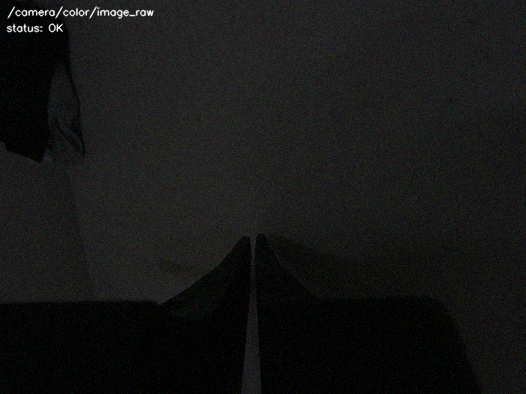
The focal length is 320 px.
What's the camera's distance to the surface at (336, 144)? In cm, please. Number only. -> 11.2
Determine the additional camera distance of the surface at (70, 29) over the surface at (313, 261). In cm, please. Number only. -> 27.4
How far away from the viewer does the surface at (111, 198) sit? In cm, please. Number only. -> 38.4
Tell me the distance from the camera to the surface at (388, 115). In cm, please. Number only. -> 9.5
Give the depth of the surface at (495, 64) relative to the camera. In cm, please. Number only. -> 7.2
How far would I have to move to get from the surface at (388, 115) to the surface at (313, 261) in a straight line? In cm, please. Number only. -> 6.3
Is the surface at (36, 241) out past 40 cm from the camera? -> yes
